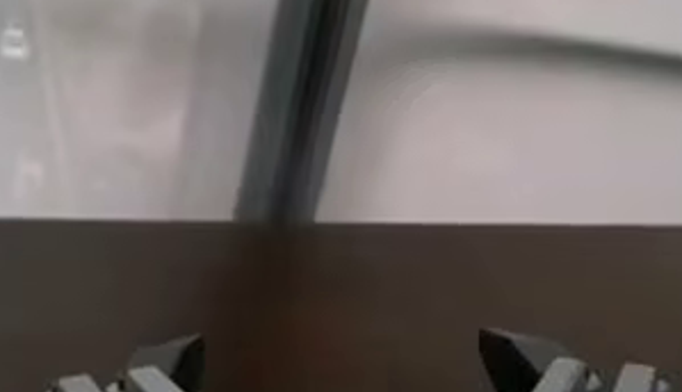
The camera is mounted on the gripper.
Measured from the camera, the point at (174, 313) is 55.9 cm away.
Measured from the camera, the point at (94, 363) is 49.1 cm away.
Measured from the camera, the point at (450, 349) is 58.8 cm away.
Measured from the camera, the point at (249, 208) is 80.7 cm away.
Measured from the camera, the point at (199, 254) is 64.6 cm away.
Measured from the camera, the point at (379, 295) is 63.8 cm away.
